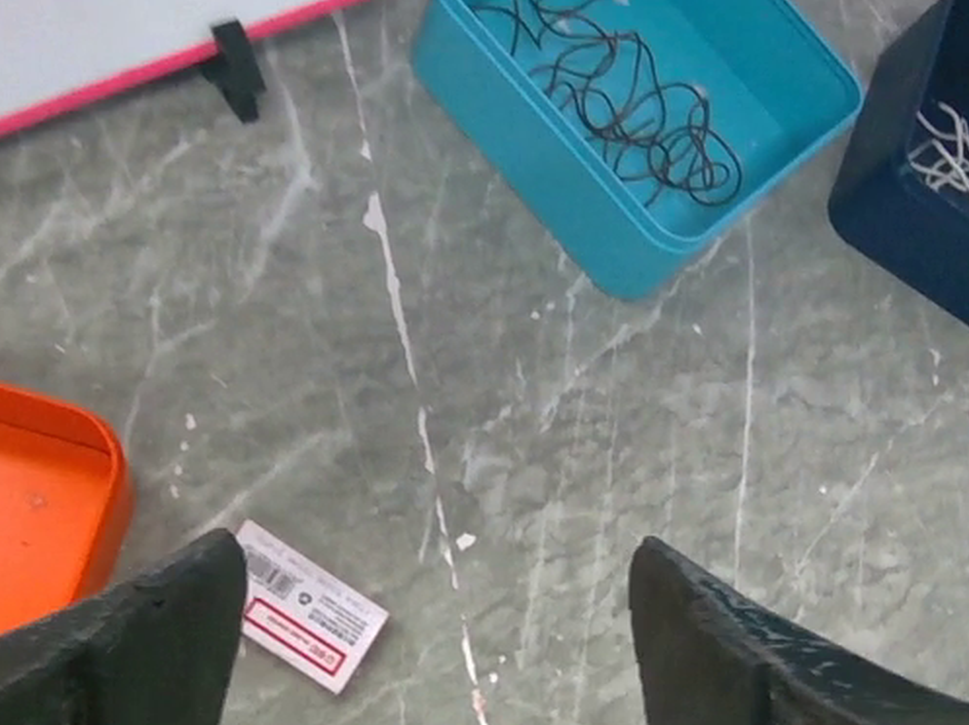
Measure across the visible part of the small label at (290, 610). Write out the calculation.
Physical size ≈ 3.6 cm
Opposite edges: (266, 647), (319, 567)
Apparent size = √((319 − 266)² + (647 − 567)²) = 96 px
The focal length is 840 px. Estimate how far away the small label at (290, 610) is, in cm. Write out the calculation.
Depth = focal length × physical size / apparent size = 840 × 3.6 / 96 = 31.5 cm
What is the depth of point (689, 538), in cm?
41.2
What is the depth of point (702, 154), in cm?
48.0
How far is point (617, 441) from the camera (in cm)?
41.6
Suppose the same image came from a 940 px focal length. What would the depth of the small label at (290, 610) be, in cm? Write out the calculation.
Depth = focal length × physical size / apparent size = 940 × 3.6 / 96 = 35.2 cm
